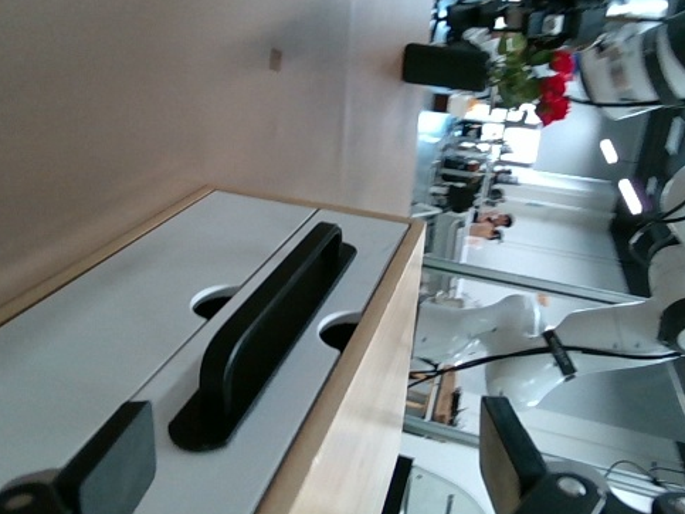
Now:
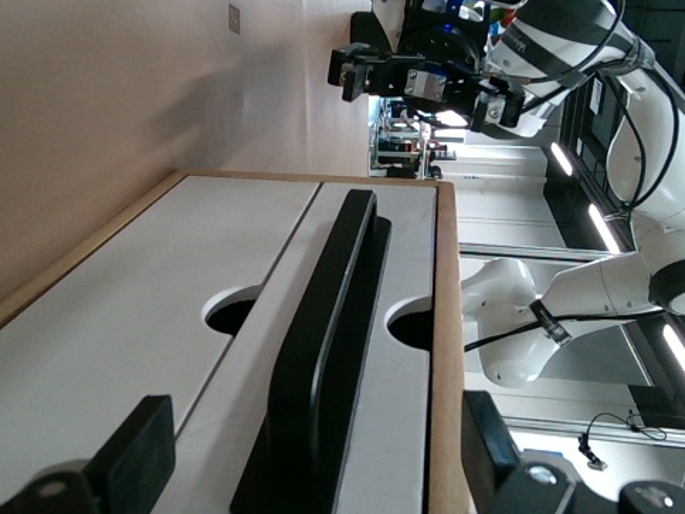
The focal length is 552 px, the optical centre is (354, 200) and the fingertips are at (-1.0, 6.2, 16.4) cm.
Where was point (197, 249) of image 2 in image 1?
[203, 253]
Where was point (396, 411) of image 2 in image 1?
[298, 387]
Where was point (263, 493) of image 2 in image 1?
[191, 420]
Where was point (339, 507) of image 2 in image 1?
[236, 436]
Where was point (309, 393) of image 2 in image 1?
[226, 362]
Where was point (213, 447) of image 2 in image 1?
[170, 389]
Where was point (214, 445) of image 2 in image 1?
[172, 387]
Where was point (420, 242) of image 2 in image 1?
[374, 269]
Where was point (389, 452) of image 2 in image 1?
[282, 412]
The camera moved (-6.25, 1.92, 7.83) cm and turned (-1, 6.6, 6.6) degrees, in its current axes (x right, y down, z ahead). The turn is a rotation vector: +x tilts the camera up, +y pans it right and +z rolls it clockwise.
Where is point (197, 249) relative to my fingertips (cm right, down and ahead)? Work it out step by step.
Same point in image 1: (203, 253)
Lens distortion: small
With the camera's turn undone = (203, 253) rotated by (1, -6.6, -6.6) degrees = (140, 267)
Shift in x = 140 - 197 = -57 px
Pixels from centre = 140 - 354 = -214 px
Depth = (focal length * move right - pixels from centre * move ahead) / shift = (552 * (-6.25) - (-214) * 7.83) / (-57) = (-3450 - (-1675.62)) / (-57) = -1774.38 / (-57) = 31.1 cm
Right of the camera = (x - centre x) * depth / focal length = (197 - 354) * 31.1 / 552 = -8.8 cm
Down from the camera = (y - centre y) * depth / focal length = (249 - 200) * 31.1 / 552 = 2.8 cm
Offset = (right, down, depth) - fingertips = (-8.8, 2.8, 31.1) - (-1.0, 6.2, 16.4) = (-7.8, -3.4, 14.7) cm
Would the fingertips close on that exact spot? no
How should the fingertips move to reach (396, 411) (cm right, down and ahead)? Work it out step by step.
Same point in image 1: (298, 387)
Lens distortion: small
With the camera's turn undone = (298, 387) rotated by (1, -6.6, -6.6) degrees = (255, 388)
Shift in x = 255 - 396 = -141 px
Pixels from centre = 255 - 354 = -99 px
Depth = (focal length * move right - pixels from centre * move ahead) / shift = (552 * (-6.25) - (-99) * 7.83) / (-141) = (-3450 - (-775.17)) / (-141) = -2674.83 / (-141) = 19.0 cm
Right of the camera = (x - centre x) * depth / focal length = (396 - 354) * 19.0 / 552 = 1.4 cm
Down from the camera = (y - centre y) * depth / focal length = (411 - 200) * 19.0 / 552 = 7.3 cm
Offset = (right, down, depth) - fingertips = (1.4, 7.3, 19.0) - (-1.0, 6.2, 16.4) = (2.4, 1.1, 2.6) cm
Would the fingertips close on that exact spot? no
